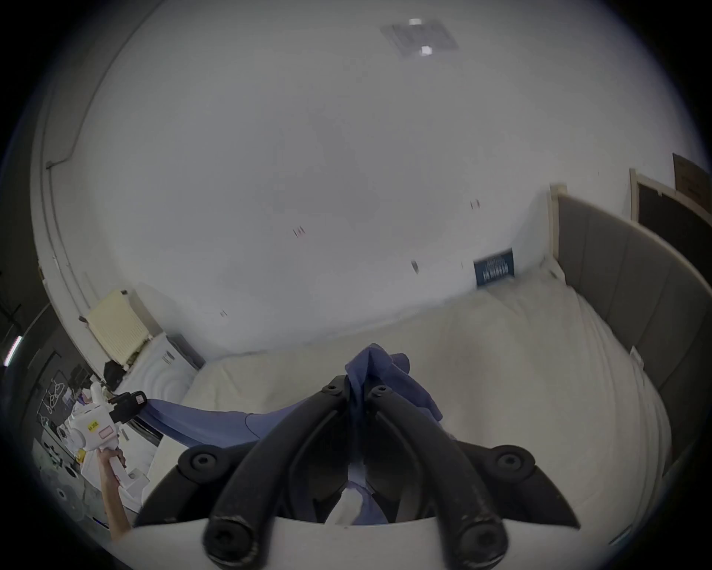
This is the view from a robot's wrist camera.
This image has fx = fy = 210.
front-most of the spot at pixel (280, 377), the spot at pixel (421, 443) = the spot at pixel (421, 443)
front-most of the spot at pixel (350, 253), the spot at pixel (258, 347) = the spot at pixel (350, 253)
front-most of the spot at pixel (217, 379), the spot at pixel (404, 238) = the spot at pixel (404, 238)
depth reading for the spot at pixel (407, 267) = 75.1 cm
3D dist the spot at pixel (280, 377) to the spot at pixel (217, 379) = 49.2 cm
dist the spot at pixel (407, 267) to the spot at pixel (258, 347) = 90.9 cm
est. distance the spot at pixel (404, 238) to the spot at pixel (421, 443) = 69.5 cm
